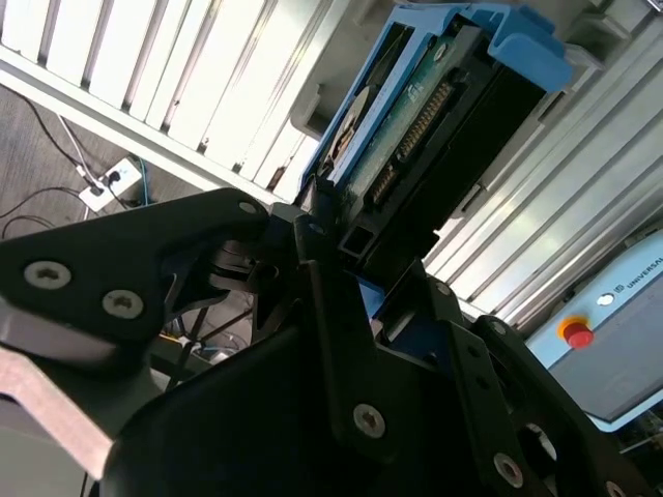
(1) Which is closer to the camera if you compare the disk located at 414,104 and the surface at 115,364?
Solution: That would be the surface at 115,364.
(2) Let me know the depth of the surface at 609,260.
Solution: Somewhere near 47.3 centimeters.
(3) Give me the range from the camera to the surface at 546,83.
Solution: 9.7 centimeters or so.
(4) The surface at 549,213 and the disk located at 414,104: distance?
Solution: They're about 39.5 centimeters apart.
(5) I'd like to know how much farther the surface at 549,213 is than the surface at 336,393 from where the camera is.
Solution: by 38.1 centimeters
